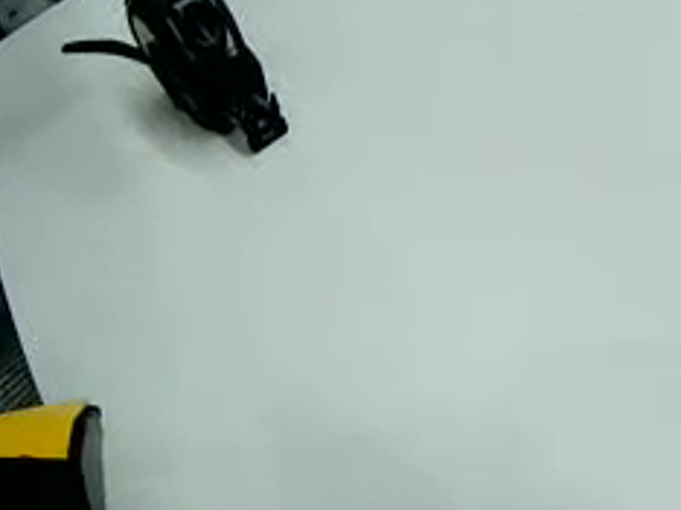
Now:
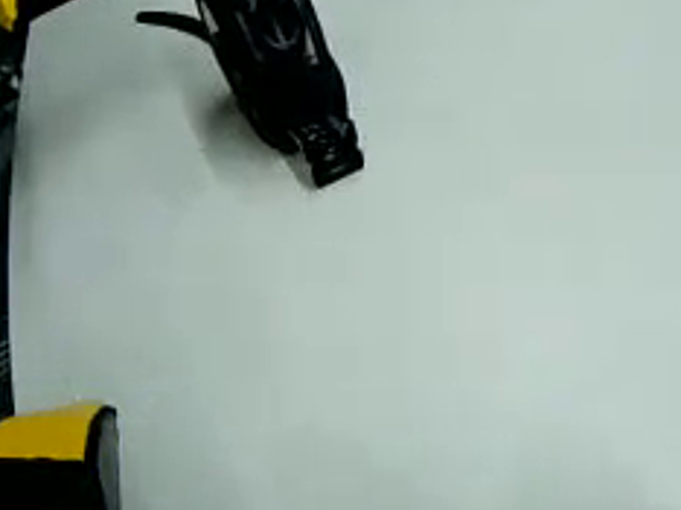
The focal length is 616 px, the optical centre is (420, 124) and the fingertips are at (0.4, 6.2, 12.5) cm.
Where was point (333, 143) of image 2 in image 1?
[260, 115]
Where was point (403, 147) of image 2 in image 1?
[328, 123]
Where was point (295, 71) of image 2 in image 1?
[221, 63]
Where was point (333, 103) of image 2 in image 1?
[254, 83]
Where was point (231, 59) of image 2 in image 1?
[166, 62]
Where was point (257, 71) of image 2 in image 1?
[190, 68]
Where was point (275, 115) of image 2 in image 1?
[209, 101]
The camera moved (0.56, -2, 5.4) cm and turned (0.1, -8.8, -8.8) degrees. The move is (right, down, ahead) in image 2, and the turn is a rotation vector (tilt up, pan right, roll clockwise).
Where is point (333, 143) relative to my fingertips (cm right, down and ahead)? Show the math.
Same point in image 1: (260, 115)
Lens distortion: small
Without the rotation = (260, 115) rotated by (-0.1, 8.8, 8.8) degrees = (361, 100)
Disparity in y = 100 - 143 = -43 px
Pixels from centre = 100 - 124 = -24 px
Depth = (focal length · move down - pixels from centre · move ahead) / disparity = (616 · (-2) - (-24) · 5.4) / (-43) = (-1232 - (-129.6)) / (-43) = -1102.4 / (-43) = 25.6 cm
Right of the camera = (x - centre x) · depth / focal length = (333 - 420) · 25.6 / 616 = -3.6 cm
Down from the camera = (y - centre y) · depth / focal length = (143 - 124) · 25.6 / 616 = 0.8 cm
From the fingertips = (right, down, depth) - fingertips = (-3.6, 0.8, 25.6) - (0.4, 6.2, 12.5) = (-4.0, -5.4, 13.1) cm
Is that point where the fingertips would close? no
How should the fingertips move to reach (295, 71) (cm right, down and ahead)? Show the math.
Same point in image 1: (221, 63)
Lens distortion: too large to triangulate
Depth ≈ 26.5 cm
Right of the camera = (x - centre x) · depth / focal length = (295 - 420) · 26.5 / 616 = -5.4 cm
Down from the camera = (y - centre y) · depth / focal length = (71 - 124) · 26.5 / 616 = -2.3 cm
From the fingertips = (right, down, depth) - fingertips = (-5.4, -2.3, 26.5) - (0.4, 6.2, 12.5) = (-5.8, -8.5, 14.0) cm
Is that point where the fingertips would close? no
